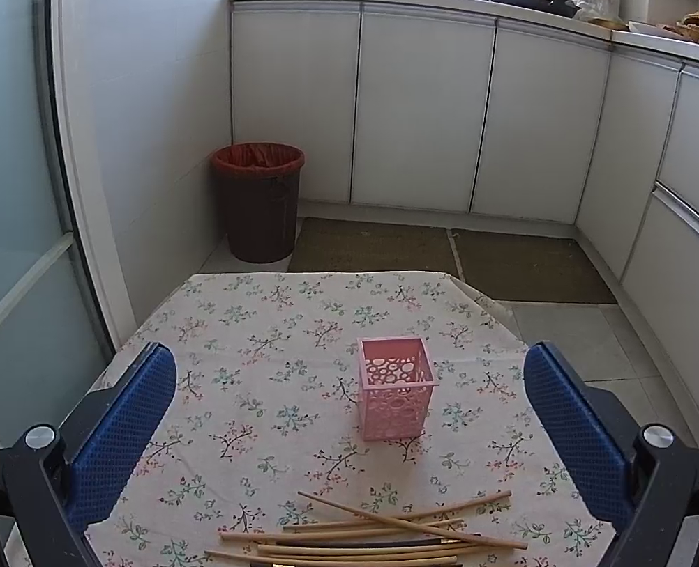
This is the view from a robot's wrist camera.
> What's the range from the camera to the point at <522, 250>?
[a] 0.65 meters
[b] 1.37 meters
[b] 1.37 meters
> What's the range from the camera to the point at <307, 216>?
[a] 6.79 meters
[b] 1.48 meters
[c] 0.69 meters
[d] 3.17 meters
[b] 1.48 meters
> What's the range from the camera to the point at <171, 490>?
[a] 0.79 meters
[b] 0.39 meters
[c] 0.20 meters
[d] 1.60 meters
[b] 0.39 meters
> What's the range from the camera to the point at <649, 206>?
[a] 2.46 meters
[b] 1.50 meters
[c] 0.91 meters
[c] 0.91 meters
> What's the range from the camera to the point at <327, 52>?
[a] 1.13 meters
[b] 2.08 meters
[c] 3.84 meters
[a] 1.13 meters
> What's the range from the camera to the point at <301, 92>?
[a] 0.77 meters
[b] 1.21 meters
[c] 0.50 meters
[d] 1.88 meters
[b] 1.21 meters
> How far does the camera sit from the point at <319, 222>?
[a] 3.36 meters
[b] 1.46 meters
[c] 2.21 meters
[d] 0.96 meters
[b] 1.46 meters
